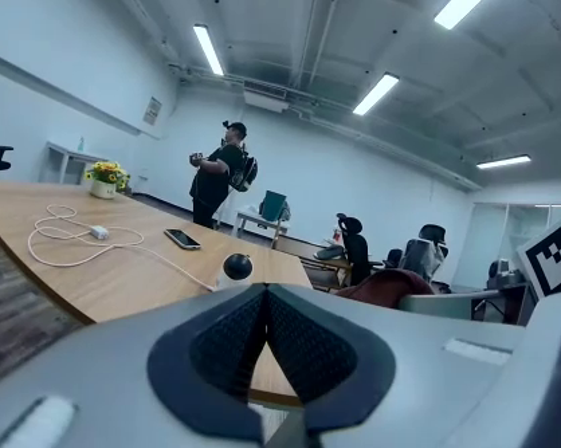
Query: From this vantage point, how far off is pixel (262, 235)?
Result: 4.29m.
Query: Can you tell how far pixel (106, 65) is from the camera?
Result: 1.75m.
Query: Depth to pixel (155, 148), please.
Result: 3.95m.
